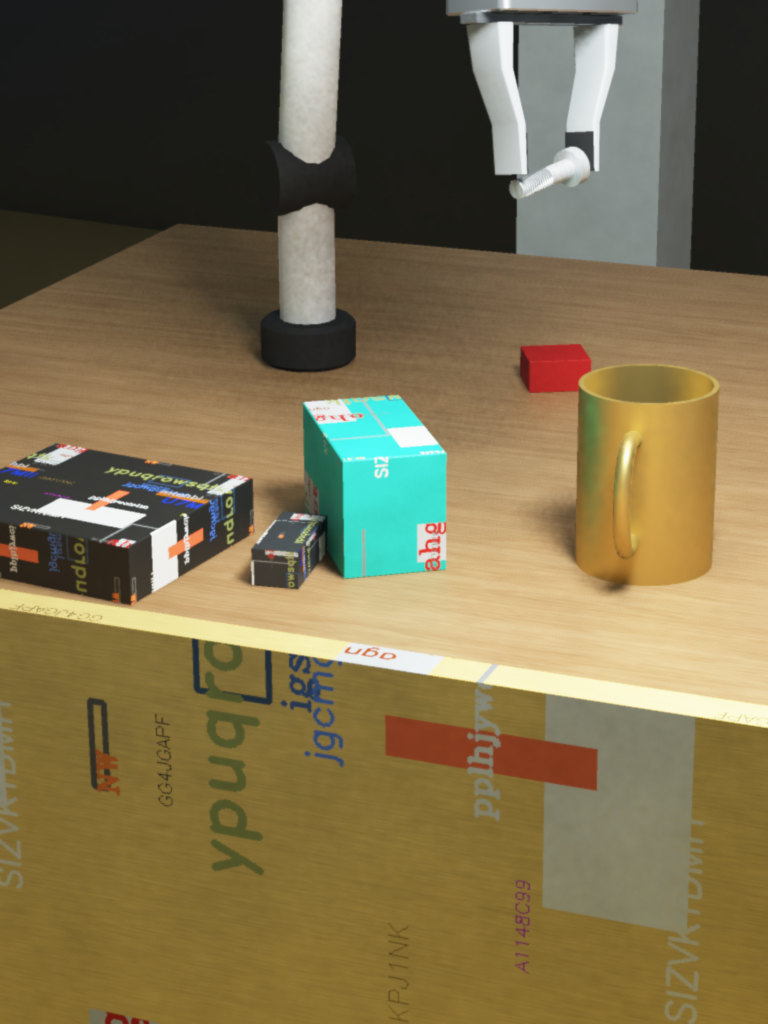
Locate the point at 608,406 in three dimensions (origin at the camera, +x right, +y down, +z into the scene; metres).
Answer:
(0.131, -0.061, 1.432)

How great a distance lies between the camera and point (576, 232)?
114.55 inches

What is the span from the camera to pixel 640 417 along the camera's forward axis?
4.675 feet

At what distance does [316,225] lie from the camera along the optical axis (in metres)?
1.853

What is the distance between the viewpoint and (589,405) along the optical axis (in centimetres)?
144.4

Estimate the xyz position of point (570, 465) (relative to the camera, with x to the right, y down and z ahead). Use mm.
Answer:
(126, -32, 1669)

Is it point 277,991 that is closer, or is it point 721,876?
point 721,876

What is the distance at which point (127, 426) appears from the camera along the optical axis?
1756 mm

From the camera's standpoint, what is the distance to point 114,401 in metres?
1.813

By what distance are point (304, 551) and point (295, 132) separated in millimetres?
472

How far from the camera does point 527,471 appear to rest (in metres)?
1.658

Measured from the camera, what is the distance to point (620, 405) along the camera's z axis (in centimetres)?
142.7

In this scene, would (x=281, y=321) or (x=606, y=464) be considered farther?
(x=281, y=321)

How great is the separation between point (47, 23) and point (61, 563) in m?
3.715

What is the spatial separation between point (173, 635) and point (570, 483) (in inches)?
23.55

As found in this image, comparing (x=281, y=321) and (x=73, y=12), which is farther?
(x=73, y=12)

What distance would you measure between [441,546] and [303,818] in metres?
0.416
